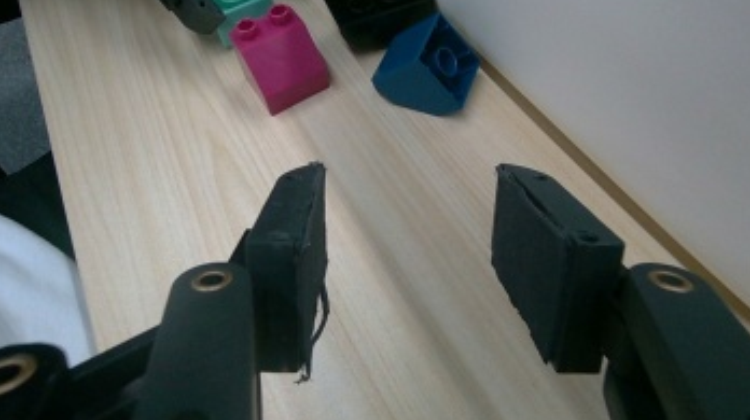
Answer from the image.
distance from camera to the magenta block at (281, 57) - 208 millimetres
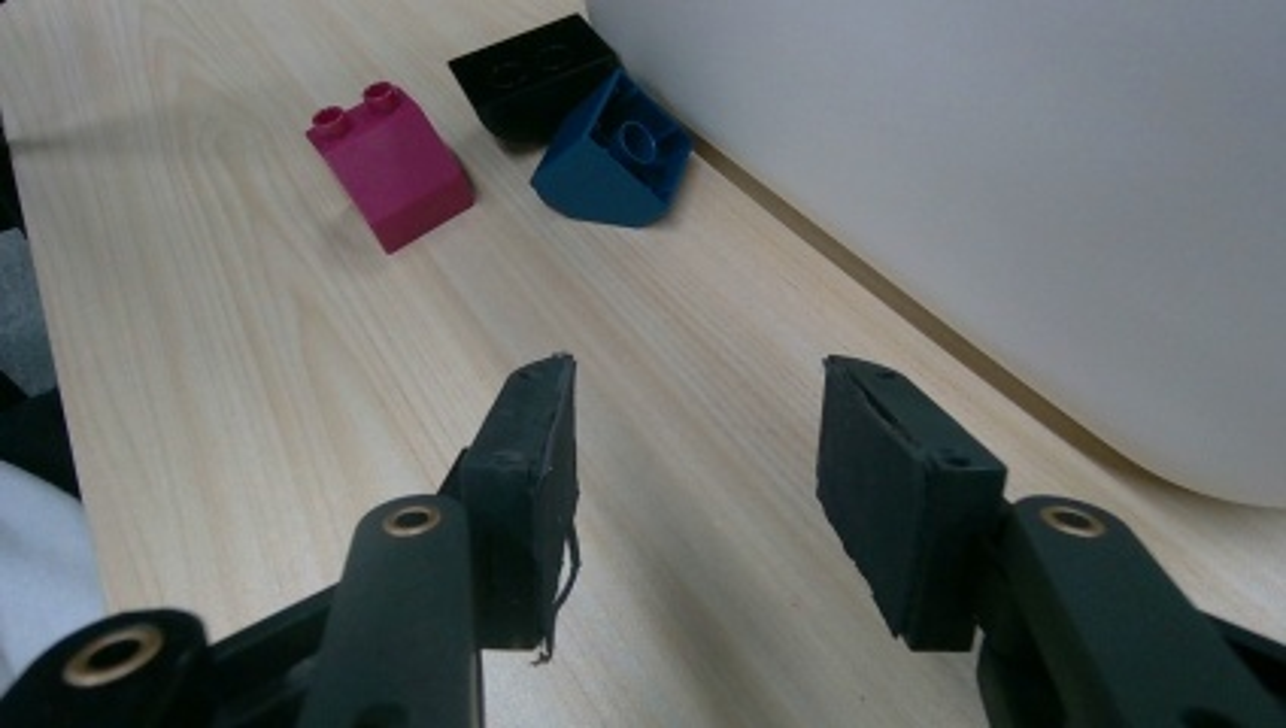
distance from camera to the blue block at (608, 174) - 182 millimetres
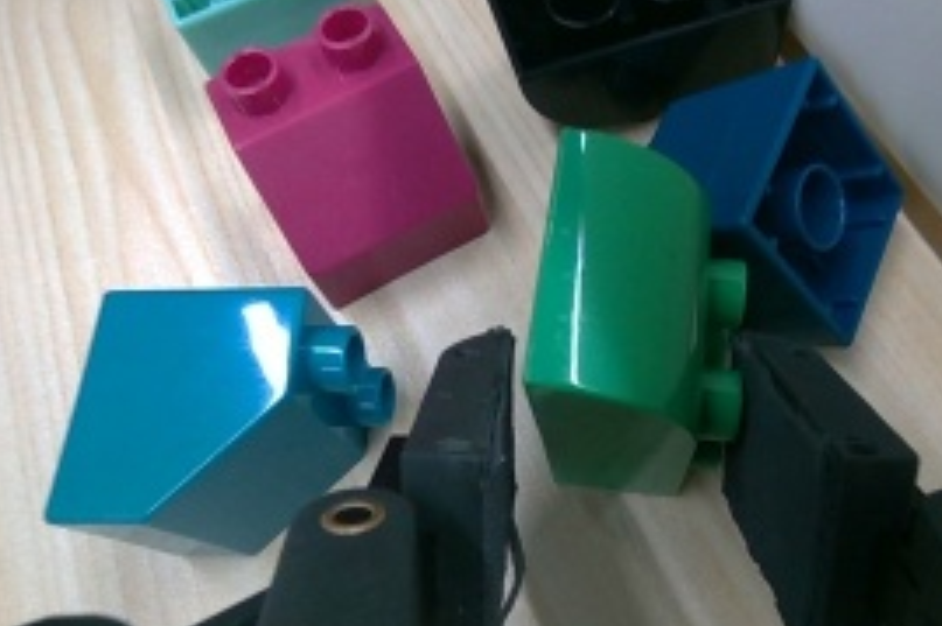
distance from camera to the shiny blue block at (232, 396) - 96 millimetres
